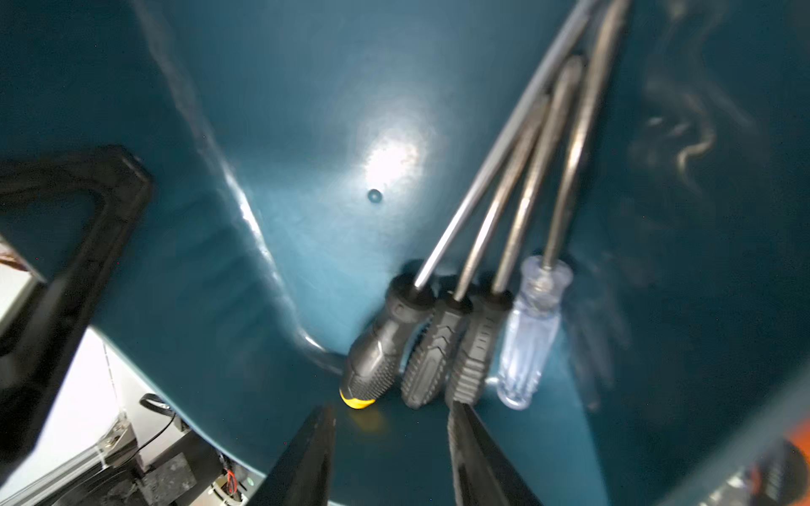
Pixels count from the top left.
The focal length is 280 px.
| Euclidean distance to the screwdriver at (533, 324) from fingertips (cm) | 6.6 |
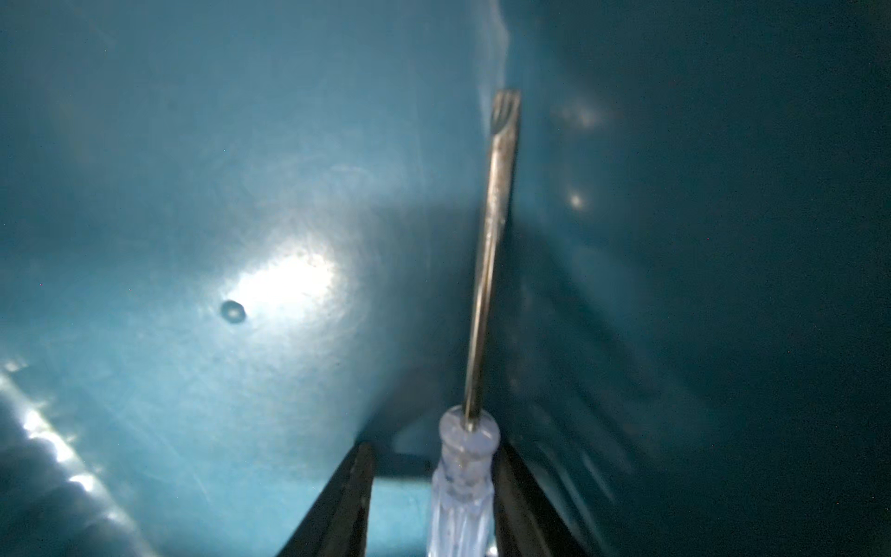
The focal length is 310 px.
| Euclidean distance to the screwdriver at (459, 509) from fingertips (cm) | 1.3 |
